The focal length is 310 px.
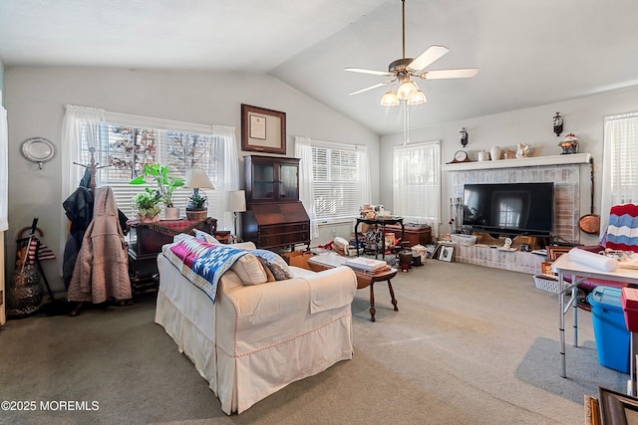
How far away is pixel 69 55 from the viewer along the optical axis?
300 cm

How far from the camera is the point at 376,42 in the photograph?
380 cm

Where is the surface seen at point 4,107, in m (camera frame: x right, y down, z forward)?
(-3.11, -1.04, 3.03)

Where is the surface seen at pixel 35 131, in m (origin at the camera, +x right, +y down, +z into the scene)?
(-3.00, -0.85, 3.24)

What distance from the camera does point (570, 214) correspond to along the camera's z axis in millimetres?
4438

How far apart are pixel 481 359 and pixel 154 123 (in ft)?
14.1

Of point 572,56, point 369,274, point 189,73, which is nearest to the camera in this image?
point 369,274

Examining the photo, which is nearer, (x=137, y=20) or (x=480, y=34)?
(x=137, y=20)

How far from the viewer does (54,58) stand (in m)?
3.03

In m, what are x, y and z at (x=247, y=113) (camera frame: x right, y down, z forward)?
(-1.10, -1.52, 4.72)

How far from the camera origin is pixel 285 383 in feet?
6.34

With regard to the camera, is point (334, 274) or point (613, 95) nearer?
point (334, 274)

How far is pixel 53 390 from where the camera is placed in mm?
1911

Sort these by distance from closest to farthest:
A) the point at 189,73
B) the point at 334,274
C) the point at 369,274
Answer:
the point at 334,274
the point at 369,274
the point at 189,73

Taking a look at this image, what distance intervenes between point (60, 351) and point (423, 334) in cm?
292

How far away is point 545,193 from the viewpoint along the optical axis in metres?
4.53

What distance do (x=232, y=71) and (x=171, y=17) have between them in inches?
78.8

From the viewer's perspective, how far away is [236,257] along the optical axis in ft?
5.79

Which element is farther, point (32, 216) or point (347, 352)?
point (32, 216)

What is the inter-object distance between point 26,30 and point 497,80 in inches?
198

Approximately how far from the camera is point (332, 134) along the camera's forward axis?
595 cm

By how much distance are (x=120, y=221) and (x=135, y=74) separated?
1.84m

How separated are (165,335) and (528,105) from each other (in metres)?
5.66
